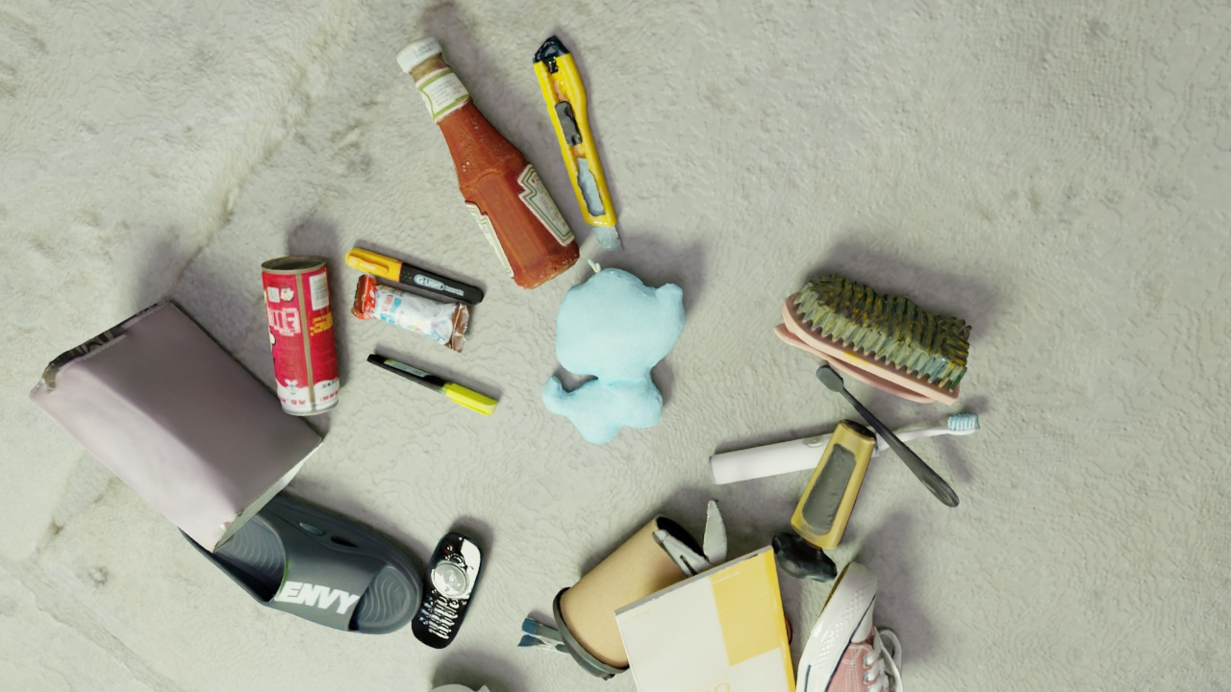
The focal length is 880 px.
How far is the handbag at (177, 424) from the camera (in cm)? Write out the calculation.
Edges: (90, 339), (268, 500)
Actual size parallel to the image plane: about 21.0 cm
Apparent size = sqrt((268 - 90)^2 + (500 - 339)^2) = 240 px
Depth = focal length * actual size / apparent size = 880 * 21.0 / 240 = 77.0 cm
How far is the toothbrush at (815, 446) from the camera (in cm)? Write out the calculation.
Edges: (710, 470), (979, 422)
Actual size parallel to the image plane: about 22.8 cm
Apparent size = sqrt((979 - 710)^2 + (470 - 422)^2) = 273 px
Depth = focal length * actual size / apparent size = 880 * 22.8 / 273 = 73.5 cm
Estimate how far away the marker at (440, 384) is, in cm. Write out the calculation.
Edges: (367, 357), (495, 408)
Actual size parallel to the image plane: about 12.3 cm
Apparent size = sqrt((495 - 367)^2 + (408 - 357)^2) = 138 px
Depth = focal length * actual size / apparent size = 880 * 12.3 / 138 = 78.4 cm
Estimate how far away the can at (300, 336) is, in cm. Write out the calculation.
Edges: (293, 256), (311, 415)
Actual size parallel to the image plane: about 14.1 cm
Apparent size = sqrt((311 - 293)^2 + (415 - 256)^2) = 160 px
Depth = focal length * actual size / apparent size = 880 * 14.1 / 160 = 77.5 cm
